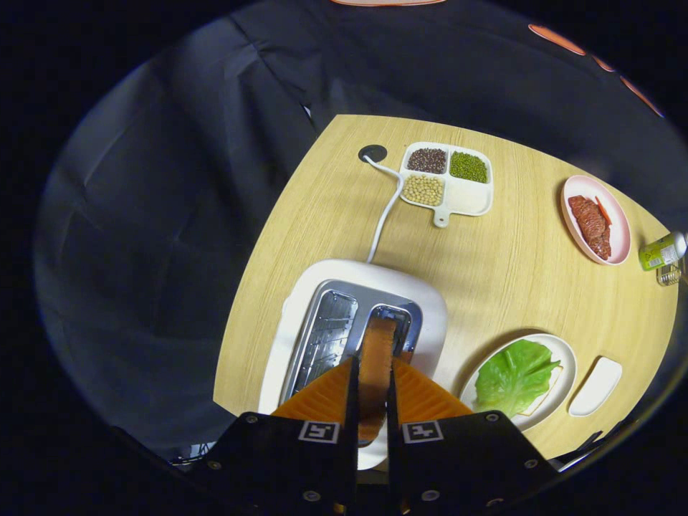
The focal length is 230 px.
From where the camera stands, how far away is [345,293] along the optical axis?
0.179 m

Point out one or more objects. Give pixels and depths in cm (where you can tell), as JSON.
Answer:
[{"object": "small white tray", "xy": [595, 387]}, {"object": "round plate", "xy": [565, 358]}, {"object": "white toaster", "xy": [310, 301], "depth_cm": 18.6}, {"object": "wooden table", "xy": [497, 265], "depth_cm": 29.5}, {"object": "leafy greens", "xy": [514, 377], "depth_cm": 20.9}]

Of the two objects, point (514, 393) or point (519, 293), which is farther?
point (519, 293)

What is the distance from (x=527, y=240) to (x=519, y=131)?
13.65 inches

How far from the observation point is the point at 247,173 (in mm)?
711

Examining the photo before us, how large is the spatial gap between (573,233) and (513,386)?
299 mm

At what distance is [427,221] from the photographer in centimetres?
34.6

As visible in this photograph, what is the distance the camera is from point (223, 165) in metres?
0.643

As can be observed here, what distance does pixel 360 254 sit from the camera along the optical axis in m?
0.357

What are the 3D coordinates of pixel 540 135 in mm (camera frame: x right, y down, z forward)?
(436, -341, 324)

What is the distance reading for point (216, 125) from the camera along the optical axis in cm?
52.0

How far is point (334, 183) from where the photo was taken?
420 millimetres

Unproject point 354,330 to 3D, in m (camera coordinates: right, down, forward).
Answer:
(0.007, 0.063, 0.171)

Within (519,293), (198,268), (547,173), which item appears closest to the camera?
(519,293)

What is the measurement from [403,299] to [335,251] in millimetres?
224

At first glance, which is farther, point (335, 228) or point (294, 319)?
point (335, 228)

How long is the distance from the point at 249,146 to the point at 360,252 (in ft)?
1.971

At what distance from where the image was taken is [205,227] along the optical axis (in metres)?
0.641
